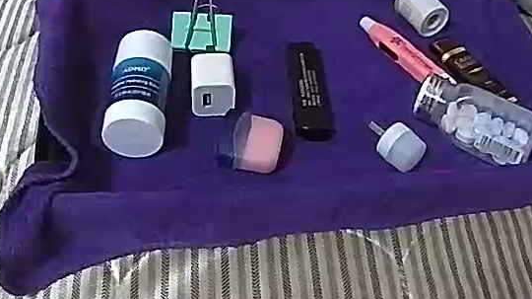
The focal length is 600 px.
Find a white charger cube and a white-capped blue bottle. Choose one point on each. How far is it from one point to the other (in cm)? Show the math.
White charger cube: pixel (214, 87), depth ≈ 36.0 cm
White-capped blue bottle: pixel (138, 90), depth ≈ 34.1 cm
Difference across the image ≈ 4.2 cm
Depth difference = 36.0 − 34.1 = 1.9 cm
Straight-line distance = √(difference across the image² + depth difference²) = √(4.2² + 1.9²) = 4.6 cm
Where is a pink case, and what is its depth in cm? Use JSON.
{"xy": [257, 143], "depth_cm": 34.3}
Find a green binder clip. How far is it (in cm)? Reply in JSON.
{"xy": [204, 27], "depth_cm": 40.9}
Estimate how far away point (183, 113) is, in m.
0.38
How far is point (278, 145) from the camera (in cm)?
34.6
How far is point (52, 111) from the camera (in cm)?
33.2
